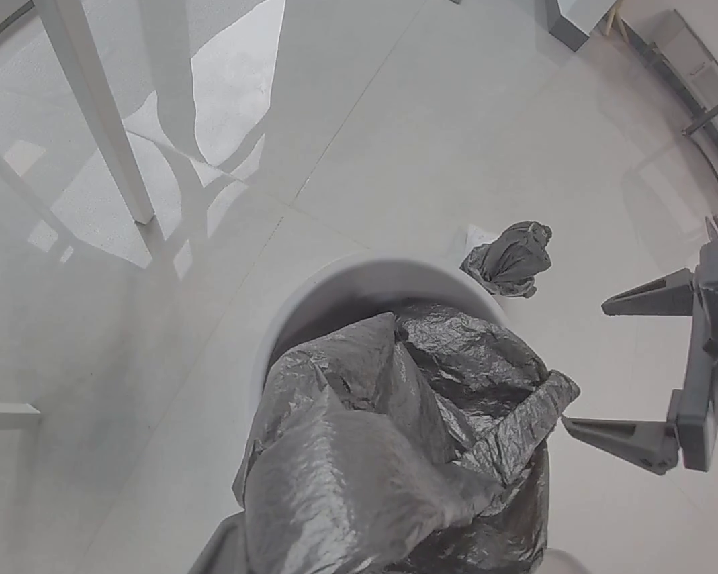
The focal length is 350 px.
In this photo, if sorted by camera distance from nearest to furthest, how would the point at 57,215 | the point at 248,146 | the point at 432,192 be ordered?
the point at 57,215
the point at 248,146
the point at 432,192

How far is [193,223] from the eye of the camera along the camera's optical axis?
0.47 m

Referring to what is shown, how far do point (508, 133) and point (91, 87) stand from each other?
32.47 inches

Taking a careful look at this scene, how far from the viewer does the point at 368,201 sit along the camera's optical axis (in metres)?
0.58

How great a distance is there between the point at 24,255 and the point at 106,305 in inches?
6.64

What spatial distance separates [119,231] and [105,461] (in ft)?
1.08

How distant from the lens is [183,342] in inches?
15.99

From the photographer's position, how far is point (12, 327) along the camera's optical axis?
0.32 metres

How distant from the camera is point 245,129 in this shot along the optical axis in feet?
1.82

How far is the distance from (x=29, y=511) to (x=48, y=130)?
0.64m

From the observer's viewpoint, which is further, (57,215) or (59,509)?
(57,215)

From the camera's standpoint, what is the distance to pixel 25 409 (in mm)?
276

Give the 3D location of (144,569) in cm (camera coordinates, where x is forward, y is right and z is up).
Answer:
(28.8, -24.7, -35.7)

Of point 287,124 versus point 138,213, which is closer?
point 138,213

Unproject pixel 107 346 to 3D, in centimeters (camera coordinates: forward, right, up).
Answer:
(36.6, -32.2, -7.1)

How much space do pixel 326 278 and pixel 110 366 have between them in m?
0.33

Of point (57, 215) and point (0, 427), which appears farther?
point (57, 215)

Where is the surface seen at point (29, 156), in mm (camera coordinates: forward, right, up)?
(405, -533, 256)

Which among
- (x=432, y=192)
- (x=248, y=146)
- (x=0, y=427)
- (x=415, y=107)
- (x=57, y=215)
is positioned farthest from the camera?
(x=415, y=107)

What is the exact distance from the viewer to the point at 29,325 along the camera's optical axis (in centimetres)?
33.0

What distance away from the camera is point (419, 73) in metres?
0.77

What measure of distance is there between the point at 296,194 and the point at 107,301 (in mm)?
328

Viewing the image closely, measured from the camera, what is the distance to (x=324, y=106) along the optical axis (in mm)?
632
